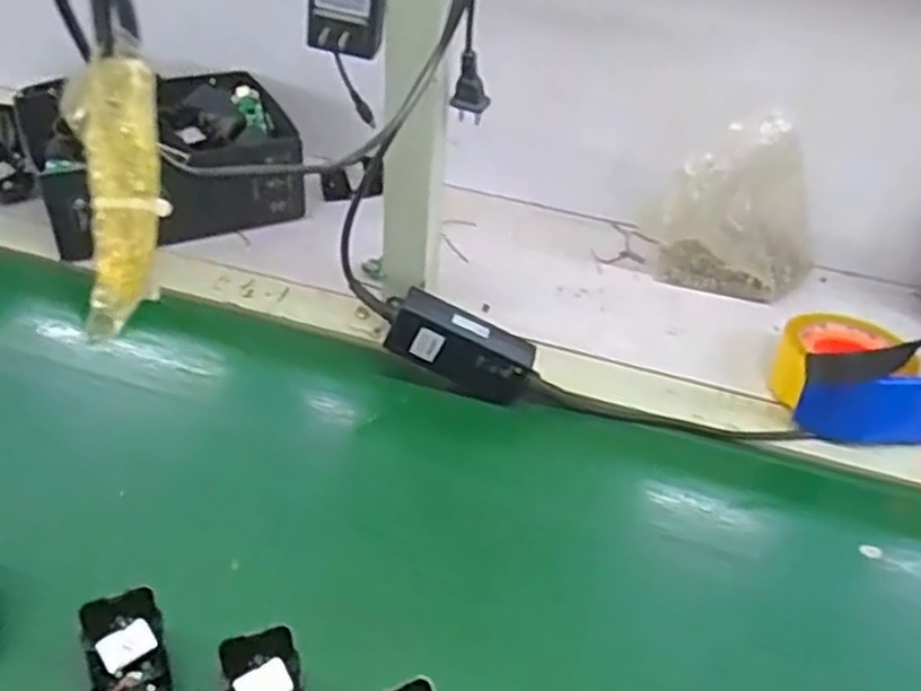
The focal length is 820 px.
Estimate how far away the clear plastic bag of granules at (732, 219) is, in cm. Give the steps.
Edge pixels: (769, 114), (768, 302)
Actual size ≈ 17.6 cm
Size in the image = sqrt((769 - 768)^2 + (302 - 114)^2) = 188 px
Depth = focal length * actual size / size in the image = 820 * 17.6 / 188 = 76.8 cm
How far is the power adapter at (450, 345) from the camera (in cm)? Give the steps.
Edge pixels: (395, 316), (527, 383)
Actual size ≈ 11.9 cm
Size in the image = sqrt((527 - 395)^2 + (383 - 316)^2) = 148 px
Depth = focal length * actual size / size in the image = 820 * 11.9 / 148 = 65.9 cm
